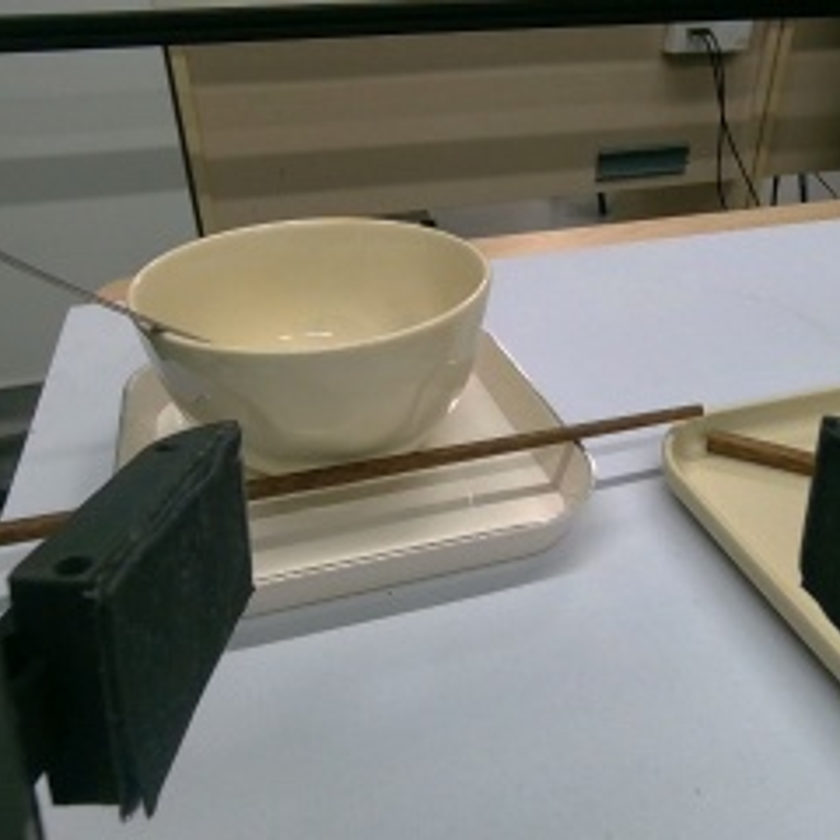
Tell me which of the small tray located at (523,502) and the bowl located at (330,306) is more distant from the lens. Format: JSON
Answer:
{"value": "bowl"}
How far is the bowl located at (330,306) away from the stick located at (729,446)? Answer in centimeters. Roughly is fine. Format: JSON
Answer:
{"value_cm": 16}
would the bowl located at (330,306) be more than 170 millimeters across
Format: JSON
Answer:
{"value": false}
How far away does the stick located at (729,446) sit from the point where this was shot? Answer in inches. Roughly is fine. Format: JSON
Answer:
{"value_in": 11}
